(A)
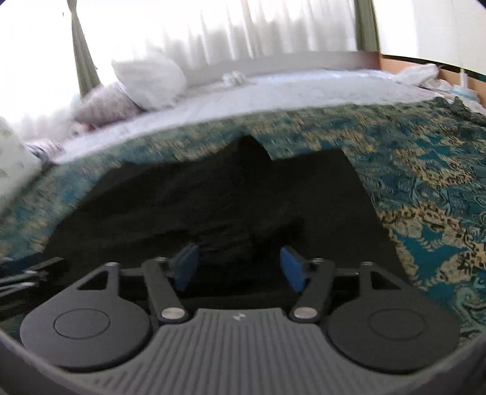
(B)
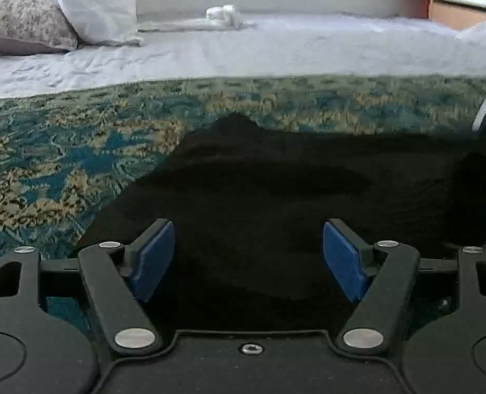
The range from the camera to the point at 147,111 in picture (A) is 101.2 centimeters.
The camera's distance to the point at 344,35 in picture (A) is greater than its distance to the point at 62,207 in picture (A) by 93.6 centimeters.
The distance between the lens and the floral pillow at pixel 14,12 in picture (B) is 88.7 centimeters.
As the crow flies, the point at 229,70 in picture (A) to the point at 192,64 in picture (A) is 28.0 centimeters.
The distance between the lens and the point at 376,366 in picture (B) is 5.7 centimeters.
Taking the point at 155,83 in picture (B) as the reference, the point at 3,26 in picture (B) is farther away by 23.9 centimeters.
